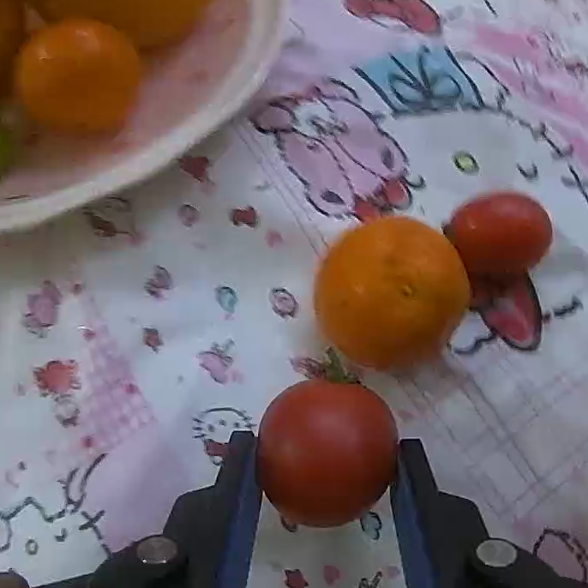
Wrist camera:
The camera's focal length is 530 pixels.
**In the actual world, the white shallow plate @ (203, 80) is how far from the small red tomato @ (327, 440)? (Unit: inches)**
Around 5.7 inches.

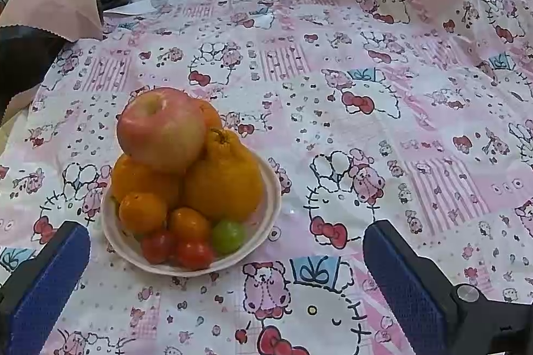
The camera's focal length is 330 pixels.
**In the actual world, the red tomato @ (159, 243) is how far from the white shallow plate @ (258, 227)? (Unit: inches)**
Around 4.0 inches.

